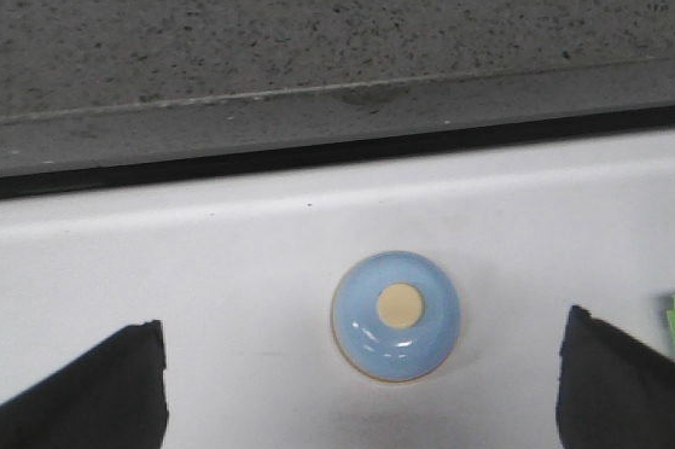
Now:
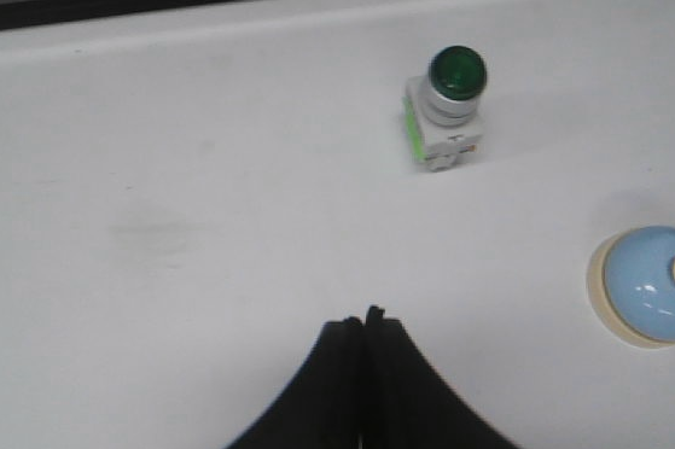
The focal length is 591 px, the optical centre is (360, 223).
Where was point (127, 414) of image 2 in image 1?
out of view
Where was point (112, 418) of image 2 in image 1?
out of view
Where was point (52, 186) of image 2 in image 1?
[276, 355]
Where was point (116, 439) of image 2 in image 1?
out of view
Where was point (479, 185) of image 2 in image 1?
out of view
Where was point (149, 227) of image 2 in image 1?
[373, 411]
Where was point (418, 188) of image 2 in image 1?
out of view
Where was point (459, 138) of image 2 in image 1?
out of view
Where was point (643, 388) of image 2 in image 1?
out of view
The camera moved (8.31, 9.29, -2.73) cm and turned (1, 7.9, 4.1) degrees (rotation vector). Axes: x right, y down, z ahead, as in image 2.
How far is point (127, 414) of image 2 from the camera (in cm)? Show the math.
Match in image 1: out of view, so can't triangulate
Depth ≈ 28.0 cm
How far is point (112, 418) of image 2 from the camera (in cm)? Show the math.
Match in image 1: out of view, so can't triangulate
Depth ≈ 27.9 cm
